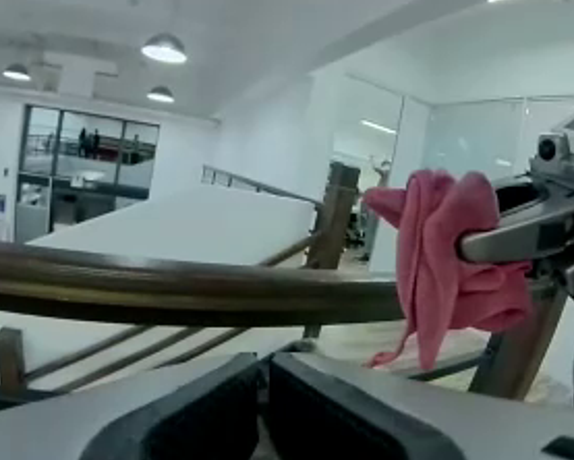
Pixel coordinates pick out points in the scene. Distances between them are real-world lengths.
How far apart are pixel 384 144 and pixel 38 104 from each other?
783.5cm

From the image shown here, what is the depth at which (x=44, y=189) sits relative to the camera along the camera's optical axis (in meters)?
6.730

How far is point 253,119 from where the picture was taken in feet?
16.136

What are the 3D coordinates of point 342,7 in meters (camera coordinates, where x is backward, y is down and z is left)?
(-2.039, -1.686, -0.451)

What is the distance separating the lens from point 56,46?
5052mm

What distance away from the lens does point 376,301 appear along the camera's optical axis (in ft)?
1.690

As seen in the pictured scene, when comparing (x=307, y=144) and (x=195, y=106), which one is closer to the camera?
(x=307, y=144)

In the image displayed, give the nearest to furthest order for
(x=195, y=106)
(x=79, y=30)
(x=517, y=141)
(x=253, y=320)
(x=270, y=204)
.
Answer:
(x=253, y=320) < (x=270, y=204) < (x=517, y=141) < (x=79, y=30) < (x=195, y=106)

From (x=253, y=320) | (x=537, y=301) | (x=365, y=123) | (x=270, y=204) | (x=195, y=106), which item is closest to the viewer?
(x=253, y=320)

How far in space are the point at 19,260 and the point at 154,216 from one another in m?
1.618

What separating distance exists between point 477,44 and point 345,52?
2041 millimetres

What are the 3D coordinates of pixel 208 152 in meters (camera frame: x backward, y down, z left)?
(-7.860, -2.031, 2.057)

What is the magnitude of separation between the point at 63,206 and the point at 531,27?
9.683 metres

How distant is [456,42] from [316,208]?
3.044 meters

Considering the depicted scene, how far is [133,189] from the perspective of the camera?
24.900 feet

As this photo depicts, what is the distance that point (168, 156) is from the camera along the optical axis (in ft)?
24.998

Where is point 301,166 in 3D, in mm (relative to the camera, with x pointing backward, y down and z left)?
(-3239, -662, -156)

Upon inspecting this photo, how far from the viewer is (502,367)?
2.832 ft

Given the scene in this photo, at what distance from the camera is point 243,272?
436mm

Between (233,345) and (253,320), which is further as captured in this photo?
(233,345)

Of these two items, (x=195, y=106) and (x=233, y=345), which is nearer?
(x=233, y=345)

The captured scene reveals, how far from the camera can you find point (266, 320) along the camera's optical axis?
441 millimetres

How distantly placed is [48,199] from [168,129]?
3.698 metres
